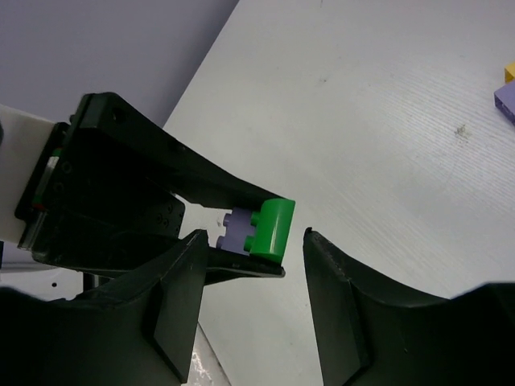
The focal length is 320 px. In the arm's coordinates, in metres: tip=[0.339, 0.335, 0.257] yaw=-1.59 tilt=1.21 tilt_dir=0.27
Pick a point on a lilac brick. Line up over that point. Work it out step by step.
Lilac brick: pixel (504, 96)
Where the gripper would land: (286, 241)
Error right in the image ≈ 0.115 m
Error up in the image ≈ 0.139 m
Image right, in the arm's axes = (cos(yaw), sin(yaw)) = (cos(-1.59), sin(-1.59)) = (-0.019, -1.000)
Image up, in the arm's axes = (-sin(yaw), cos(yaw)) = (1.000, -0.019)
Move = error right × image right + error up × image up = 0.115 × (-0.019, -1.000) + 0.139 × (1.000, -0.019) = (0.137, -0.118) m
Target = tip + move = (0.339, 0.335) + (0.137, -0.118) = (0.476, 0.217) m
Distance to move = √(0.137² + (-0.118)²) = 0.181 m
Lined up before moving (within 0.02 m)? 0.181 ≥ 0.02, so no
